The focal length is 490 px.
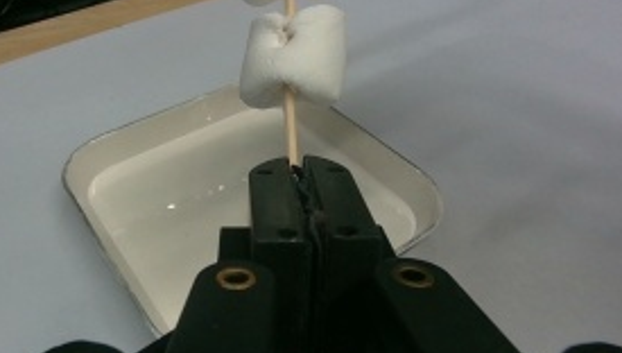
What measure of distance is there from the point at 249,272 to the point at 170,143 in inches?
8.86

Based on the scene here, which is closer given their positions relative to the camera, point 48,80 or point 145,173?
point 145,173

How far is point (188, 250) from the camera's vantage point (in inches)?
8.95

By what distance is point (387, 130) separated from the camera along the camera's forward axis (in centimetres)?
30.8

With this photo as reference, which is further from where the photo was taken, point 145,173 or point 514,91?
point 514,91

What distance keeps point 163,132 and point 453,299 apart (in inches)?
9.39

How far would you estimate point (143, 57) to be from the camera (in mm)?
355

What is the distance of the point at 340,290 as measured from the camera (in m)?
0.078

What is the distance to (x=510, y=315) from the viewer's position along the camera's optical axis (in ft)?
0.720

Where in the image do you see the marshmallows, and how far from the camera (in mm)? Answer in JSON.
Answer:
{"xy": [290, 53], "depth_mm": 96}

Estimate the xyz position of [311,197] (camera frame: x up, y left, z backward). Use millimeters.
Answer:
(-4, 0, -91)

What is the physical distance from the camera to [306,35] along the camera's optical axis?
0.322ft

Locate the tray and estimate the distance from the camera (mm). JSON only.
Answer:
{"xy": [143, 143], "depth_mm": 273}

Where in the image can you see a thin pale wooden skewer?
(290,125)

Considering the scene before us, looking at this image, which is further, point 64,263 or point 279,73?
point 64,263

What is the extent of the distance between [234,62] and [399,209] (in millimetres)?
173

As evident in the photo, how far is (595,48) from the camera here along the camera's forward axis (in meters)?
0.395

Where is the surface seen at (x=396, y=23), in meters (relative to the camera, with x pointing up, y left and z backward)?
(0.123, -0.068, -0.410)

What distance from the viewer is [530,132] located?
315mm
